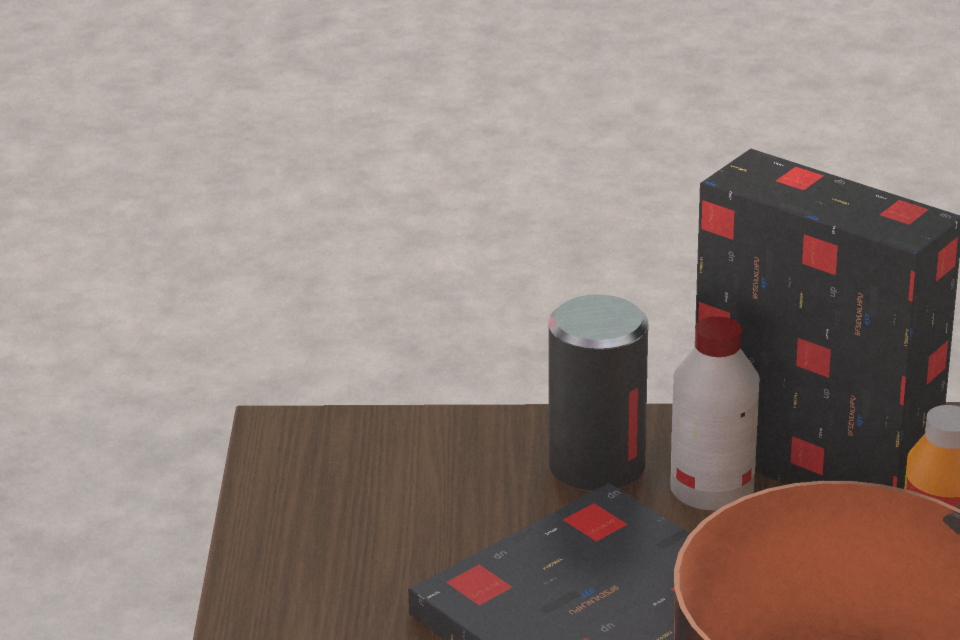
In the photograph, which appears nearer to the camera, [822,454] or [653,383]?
[822,454]

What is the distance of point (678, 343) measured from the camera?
11.227ft

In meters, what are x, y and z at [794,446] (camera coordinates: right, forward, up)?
(0.211, 1.654, -0.085)

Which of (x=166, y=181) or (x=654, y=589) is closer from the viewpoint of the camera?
(x=654, y=589)

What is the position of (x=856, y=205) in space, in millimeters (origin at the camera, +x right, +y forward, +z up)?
(240, 1576, 73)

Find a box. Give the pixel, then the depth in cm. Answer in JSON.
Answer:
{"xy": [830, 313], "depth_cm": 158.5}

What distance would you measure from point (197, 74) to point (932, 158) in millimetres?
1239

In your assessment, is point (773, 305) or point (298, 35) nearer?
point (773, 305)

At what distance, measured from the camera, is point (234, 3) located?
14.552 ft

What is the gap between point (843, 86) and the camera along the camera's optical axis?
4104mm

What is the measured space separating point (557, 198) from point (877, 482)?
2.191m

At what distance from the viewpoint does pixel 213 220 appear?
3747mm

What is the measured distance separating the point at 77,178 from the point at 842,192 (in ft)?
8.011

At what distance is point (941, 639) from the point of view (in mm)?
1496

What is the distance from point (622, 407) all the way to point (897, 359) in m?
0.186

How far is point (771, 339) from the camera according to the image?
1.626 m

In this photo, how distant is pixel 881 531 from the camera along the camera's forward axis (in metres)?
1.486

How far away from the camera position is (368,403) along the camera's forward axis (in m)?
3.306
